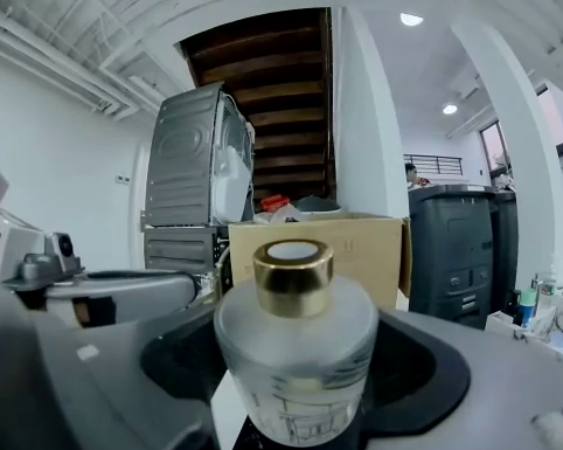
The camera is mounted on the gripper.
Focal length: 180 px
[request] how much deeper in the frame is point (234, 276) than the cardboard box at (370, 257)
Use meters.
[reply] around 0.08 m
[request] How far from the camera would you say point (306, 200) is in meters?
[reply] around 1.35 m
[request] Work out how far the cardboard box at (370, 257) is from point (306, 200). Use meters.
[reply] around 0.96 m
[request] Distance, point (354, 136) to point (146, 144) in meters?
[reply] around 2.82 m
